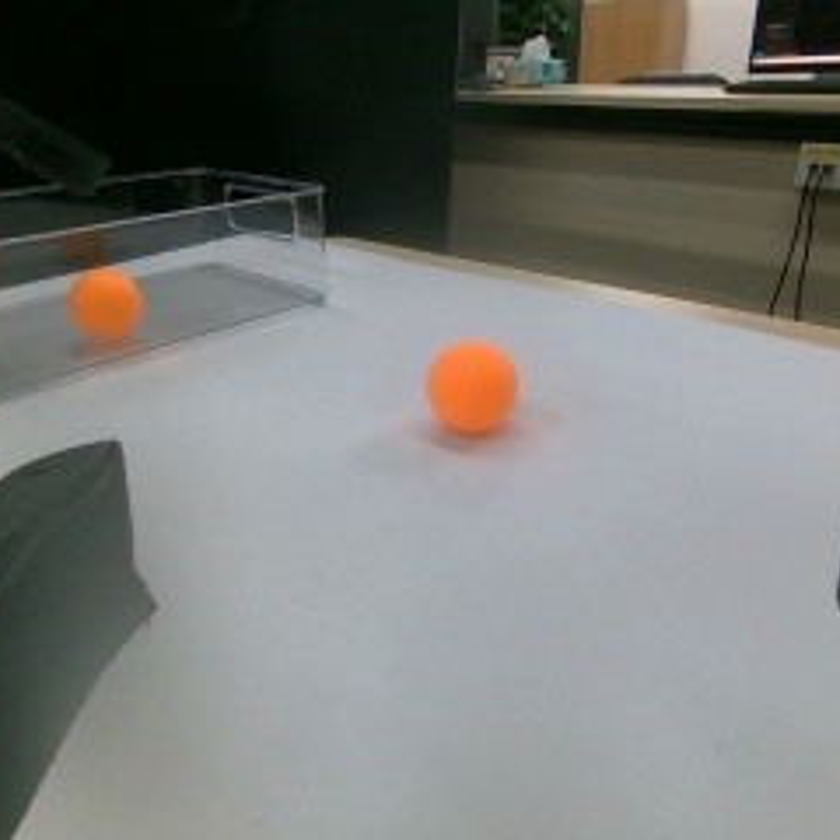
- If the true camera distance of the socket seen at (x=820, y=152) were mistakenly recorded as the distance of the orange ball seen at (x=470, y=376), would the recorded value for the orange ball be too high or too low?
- too high
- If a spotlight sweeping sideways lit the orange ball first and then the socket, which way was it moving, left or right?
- right
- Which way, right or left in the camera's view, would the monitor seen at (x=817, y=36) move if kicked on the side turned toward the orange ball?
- right
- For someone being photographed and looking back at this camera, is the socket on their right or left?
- left
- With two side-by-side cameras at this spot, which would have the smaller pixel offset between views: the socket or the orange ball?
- the socket
